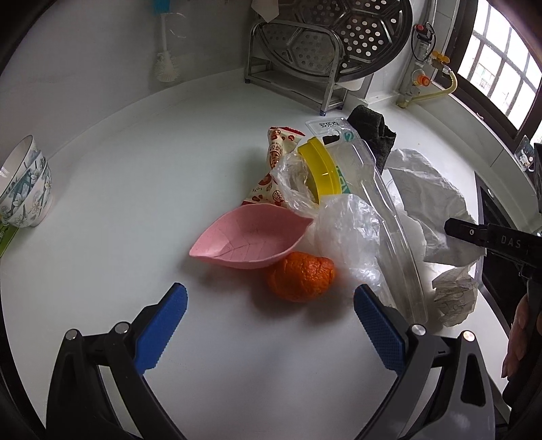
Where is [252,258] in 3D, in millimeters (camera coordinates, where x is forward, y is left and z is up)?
(152, 13, -23)

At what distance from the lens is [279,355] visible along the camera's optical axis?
13.8cm

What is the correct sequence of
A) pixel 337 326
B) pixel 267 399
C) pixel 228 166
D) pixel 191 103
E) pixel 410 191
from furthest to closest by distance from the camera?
pixel 191 103 > pixel 228 166 > pixel 410 191 > pixel 337 326 > pixel 267 399

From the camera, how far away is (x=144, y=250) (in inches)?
6.69

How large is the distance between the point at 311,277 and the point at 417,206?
5.52 inches

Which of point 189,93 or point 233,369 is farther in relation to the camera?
point 189,93

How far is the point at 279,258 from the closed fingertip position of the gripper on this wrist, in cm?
2.0

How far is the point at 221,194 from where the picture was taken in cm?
21.3

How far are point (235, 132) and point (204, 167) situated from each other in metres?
0.08

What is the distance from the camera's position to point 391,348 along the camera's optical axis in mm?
63

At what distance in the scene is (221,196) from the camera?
0.693ft

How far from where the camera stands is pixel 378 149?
0.606 feet

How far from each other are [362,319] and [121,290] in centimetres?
19.1

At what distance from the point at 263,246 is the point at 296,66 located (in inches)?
13.81

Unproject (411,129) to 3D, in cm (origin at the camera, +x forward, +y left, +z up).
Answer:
(38.8, -34.9, 24.2)

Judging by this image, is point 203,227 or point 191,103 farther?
point 191,103

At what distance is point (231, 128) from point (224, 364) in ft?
0.96

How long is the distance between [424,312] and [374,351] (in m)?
0.07

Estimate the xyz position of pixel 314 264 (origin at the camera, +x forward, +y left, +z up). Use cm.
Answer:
(13.9, -3.0, -2.6)

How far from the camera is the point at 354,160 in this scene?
0.603 feet

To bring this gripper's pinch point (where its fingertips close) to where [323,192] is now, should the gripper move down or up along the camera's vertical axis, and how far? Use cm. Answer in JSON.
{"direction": "up", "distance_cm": 6.2}

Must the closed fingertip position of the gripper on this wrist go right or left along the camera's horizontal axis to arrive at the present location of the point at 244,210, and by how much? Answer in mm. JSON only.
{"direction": "left", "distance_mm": 23}

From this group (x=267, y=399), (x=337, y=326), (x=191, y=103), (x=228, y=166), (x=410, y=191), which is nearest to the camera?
(x=267, y=399)

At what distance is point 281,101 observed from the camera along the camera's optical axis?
0.35m

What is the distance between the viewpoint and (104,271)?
0.15m

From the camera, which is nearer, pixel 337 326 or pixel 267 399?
pixel 267 399

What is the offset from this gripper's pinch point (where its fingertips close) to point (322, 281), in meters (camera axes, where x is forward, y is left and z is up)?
(0.006, -0.036, -0.002)
